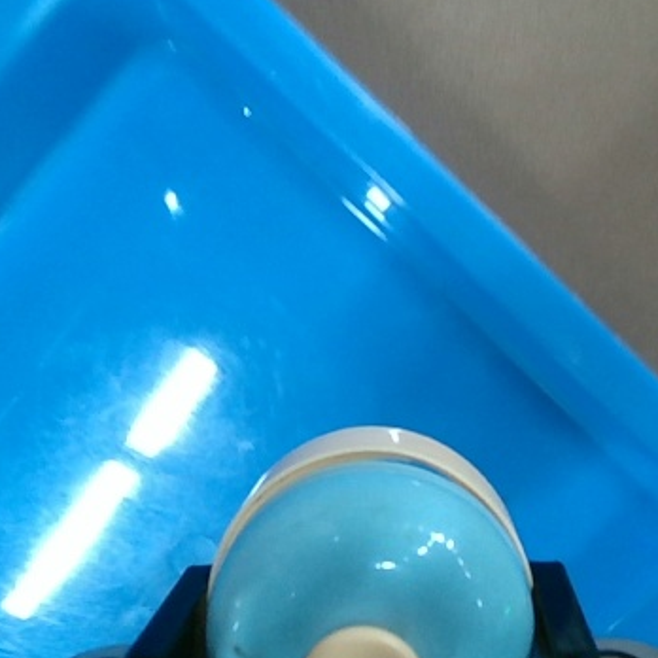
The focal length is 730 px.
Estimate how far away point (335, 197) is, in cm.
20.0
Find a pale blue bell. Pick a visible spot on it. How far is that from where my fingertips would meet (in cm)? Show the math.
Where the fingertips would meet: at (374, 592), depth ≈ 16.4 cm
Pale blue bell: at (371, 598), depth ≈ 11.9 cm
Ahead = object depth - fingertip depth = 11.9 - 16.4 = -4.5 cm
Right of the fingertips ≈ 0.3 cm
Down from the fingertips ≈ -1.5 cm
Distance = √(ahead² + right² + down²) = √((-4.5)² + 0.3² + (-1.5)²) = 4.8 cm
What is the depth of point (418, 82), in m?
0.200
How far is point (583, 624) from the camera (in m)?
0.127
